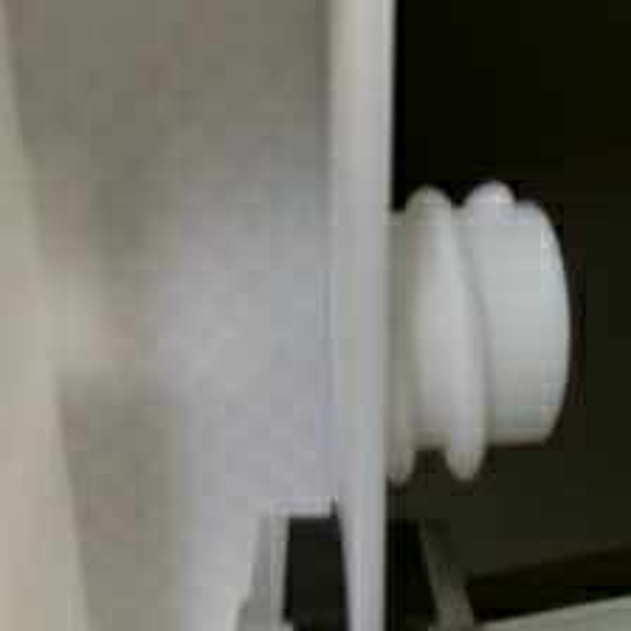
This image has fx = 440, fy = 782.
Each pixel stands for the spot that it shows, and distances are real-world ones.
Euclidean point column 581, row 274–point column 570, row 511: 35 millimetres
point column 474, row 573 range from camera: 113 millimetres
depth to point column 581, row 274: 100 millimetres
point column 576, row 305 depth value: 101 millimetres
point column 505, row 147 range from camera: 94 millimetres
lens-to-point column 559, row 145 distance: 95 millimetres
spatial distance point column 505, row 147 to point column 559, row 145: 12 millimetres
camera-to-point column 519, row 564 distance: 114 millimetres
